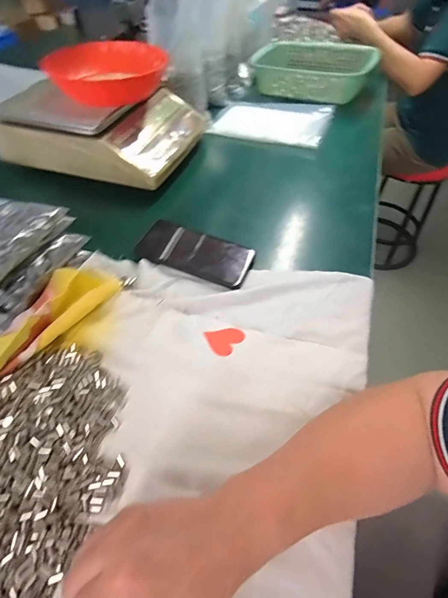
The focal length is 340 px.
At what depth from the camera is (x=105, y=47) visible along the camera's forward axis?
2.071 ft

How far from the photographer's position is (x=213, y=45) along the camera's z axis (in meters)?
0.827

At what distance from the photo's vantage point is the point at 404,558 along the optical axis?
38.8 centimetres

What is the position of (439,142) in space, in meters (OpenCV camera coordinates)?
(0.747, -0.542, 1.179)

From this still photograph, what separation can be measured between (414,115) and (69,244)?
1.245 meters

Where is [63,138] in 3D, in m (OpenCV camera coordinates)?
(-0.266, -0.266, 0.563)

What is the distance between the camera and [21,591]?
0.251 meters

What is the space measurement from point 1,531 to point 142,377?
165mm

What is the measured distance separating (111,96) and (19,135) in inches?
6.64

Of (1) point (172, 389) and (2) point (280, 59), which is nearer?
(1) point (172, 389)

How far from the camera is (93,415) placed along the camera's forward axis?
1.118 feet

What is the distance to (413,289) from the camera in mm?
1562

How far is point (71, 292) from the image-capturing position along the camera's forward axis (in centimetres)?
40.0

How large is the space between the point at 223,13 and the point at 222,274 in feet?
2.429

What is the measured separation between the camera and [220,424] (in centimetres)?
33.5

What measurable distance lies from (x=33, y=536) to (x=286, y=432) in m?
0.228

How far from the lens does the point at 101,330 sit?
393 mm

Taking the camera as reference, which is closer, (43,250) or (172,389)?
(172,389)

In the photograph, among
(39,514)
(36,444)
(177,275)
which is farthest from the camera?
(177,275)

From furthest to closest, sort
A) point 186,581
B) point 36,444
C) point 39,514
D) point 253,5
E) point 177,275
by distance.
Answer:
1. point 253,5
2. point 177,275
3. point 36,444
4. point 39,514
5. point 186,581

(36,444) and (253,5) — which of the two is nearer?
(36,444)

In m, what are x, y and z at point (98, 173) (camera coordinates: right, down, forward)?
(-0.217, -0.218, 0.587)

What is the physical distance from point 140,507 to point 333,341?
269mm
